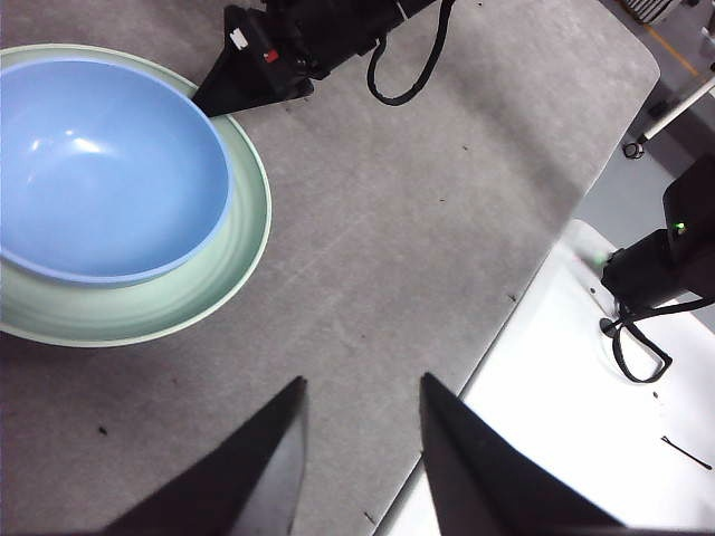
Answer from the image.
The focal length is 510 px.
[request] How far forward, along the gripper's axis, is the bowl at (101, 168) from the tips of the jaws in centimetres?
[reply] 20.5
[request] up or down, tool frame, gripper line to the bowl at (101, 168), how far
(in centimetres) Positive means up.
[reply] 2.0
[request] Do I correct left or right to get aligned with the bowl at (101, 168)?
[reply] left
